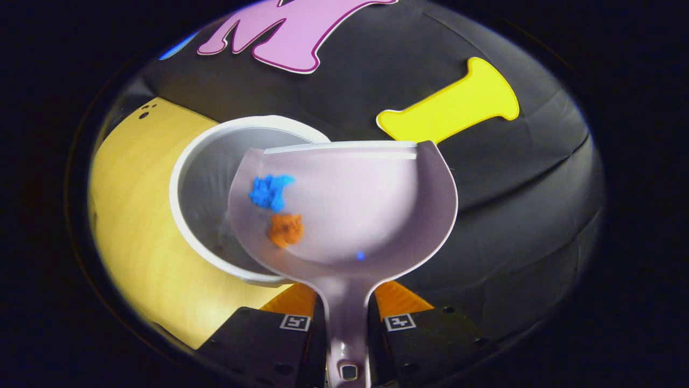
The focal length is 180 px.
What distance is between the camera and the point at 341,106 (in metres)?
0.289

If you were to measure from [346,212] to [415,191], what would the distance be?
7.2 centimetres

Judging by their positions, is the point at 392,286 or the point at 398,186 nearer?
the point at 392,286

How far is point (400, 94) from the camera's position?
0.770 ft

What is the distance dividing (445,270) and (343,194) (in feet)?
2.229

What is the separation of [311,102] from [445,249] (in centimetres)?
70.2

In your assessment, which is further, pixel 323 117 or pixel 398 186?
pixel 323 117

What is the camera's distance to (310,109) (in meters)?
0.307

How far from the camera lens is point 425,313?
2.45 inches

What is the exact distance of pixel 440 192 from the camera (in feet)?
0.455

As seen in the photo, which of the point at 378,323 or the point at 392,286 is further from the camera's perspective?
the point at 392,286

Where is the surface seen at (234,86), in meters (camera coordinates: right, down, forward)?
(-0.255, -0.291, 0.248)

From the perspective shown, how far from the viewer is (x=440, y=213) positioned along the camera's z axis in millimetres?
131

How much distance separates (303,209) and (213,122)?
0.504 m

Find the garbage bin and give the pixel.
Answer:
[199, 161]

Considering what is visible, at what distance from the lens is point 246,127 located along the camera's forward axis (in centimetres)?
17.5

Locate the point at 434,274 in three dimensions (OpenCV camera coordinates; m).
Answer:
(0.380, 0.371, 0.601)

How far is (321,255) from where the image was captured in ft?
0.475
